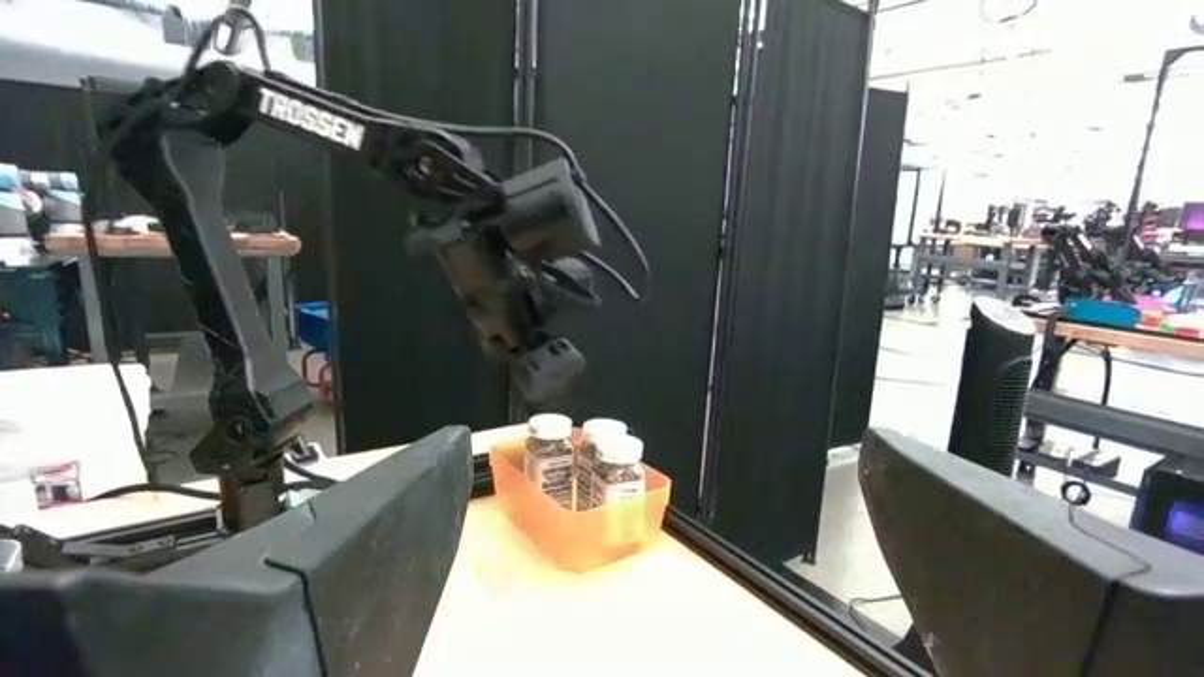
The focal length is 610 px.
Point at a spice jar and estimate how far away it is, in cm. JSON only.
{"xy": [550, 454], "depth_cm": 60.0}
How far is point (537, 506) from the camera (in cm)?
59.7
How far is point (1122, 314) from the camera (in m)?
2.069
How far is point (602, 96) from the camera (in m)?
1.351
